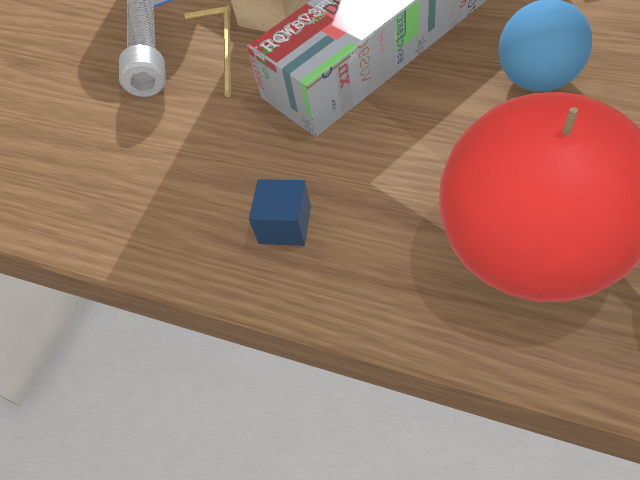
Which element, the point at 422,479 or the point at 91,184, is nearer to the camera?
the point at 91,184

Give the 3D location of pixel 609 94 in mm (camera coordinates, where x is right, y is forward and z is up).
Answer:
(144, 299, 73)

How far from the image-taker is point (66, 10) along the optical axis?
39.5 centimetres

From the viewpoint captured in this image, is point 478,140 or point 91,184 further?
point 91,184

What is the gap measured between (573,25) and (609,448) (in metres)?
0.182

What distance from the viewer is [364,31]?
0.955 feet

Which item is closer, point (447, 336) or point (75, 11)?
point (447, 336)

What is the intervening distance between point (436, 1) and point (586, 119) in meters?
0.142

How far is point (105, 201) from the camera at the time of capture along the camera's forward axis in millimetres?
303

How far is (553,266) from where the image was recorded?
0.651 feet

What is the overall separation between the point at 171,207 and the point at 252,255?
5.3 centimetres

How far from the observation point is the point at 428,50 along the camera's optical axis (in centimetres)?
33.2

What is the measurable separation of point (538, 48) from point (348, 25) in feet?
0.296

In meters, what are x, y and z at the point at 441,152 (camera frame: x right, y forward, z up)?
(0.059, 0.292, 0.043)

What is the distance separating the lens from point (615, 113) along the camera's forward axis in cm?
20.6

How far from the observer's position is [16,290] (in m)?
0.861

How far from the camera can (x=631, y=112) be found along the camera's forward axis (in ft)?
0.954
